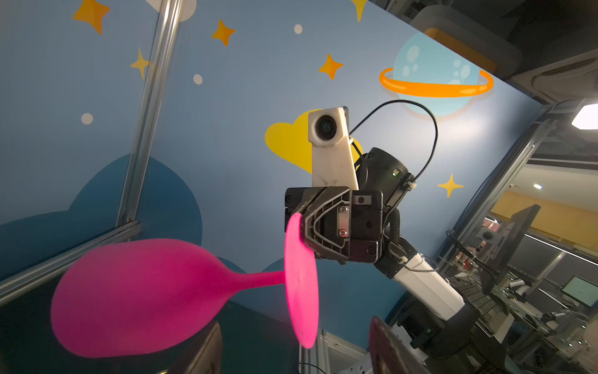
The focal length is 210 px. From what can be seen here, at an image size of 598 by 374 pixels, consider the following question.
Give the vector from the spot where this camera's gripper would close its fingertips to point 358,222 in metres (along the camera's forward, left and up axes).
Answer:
(0.103, -0.061, 0.038)

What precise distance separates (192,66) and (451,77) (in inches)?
28.23

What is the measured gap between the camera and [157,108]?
24.15 inches

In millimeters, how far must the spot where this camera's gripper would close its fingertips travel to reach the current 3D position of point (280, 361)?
670

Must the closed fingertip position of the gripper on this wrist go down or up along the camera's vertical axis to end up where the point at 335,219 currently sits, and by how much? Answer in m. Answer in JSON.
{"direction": "up", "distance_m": 0.041}

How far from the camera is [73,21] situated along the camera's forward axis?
376 millimetres

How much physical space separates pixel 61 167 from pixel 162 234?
0.336 metres

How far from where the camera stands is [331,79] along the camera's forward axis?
0.586 m

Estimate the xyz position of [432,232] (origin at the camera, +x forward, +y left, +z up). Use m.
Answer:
(0.707, -0.465, -0.075)

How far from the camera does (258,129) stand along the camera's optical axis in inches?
24.75

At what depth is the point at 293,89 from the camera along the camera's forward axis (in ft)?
1.952

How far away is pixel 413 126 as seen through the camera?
61.6 centimetres

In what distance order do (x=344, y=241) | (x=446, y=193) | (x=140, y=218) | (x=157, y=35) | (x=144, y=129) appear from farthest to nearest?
(x=140, y=218), (x=446, y=193), (x=144, y=129), (x=157, y=35), (x=344, y=241)

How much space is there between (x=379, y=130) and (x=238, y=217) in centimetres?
51.6

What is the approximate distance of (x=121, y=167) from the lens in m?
0.616

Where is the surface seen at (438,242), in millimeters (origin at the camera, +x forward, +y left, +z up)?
(720, -493, -111)

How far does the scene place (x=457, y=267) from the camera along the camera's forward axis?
2.211 ft

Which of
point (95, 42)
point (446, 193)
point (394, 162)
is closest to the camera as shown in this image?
point (394, 162)

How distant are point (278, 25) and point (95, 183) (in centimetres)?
61.9

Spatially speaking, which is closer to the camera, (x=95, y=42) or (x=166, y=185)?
(x=95, y=42)

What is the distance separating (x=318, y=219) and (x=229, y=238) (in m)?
0.636

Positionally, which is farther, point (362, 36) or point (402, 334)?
point (362, 36)

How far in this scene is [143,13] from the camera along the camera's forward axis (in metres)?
0.490

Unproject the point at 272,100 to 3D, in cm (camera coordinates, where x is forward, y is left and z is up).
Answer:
(60.6, 6.3, 28.8)

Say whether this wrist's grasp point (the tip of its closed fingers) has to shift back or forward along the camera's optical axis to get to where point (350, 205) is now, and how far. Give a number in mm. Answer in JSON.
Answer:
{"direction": "forward", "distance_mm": 96}

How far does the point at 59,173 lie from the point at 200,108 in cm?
34.6

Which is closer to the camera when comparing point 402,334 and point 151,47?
point 402,334
